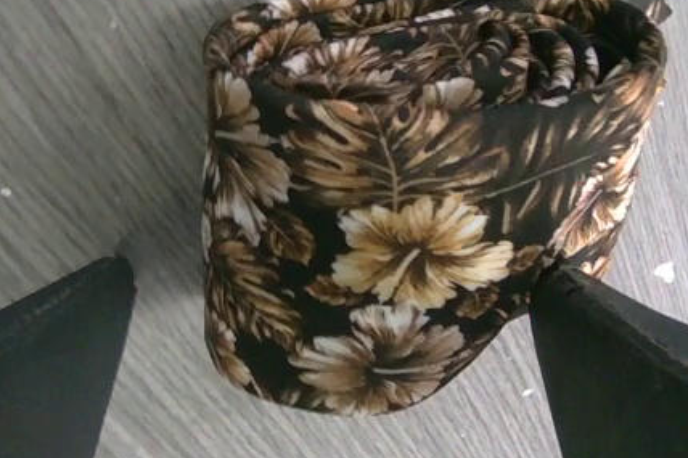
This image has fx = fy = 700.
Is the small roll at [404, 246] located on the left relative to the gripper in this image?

No

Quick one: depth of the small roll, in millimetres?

Its depth is about 117 mm.

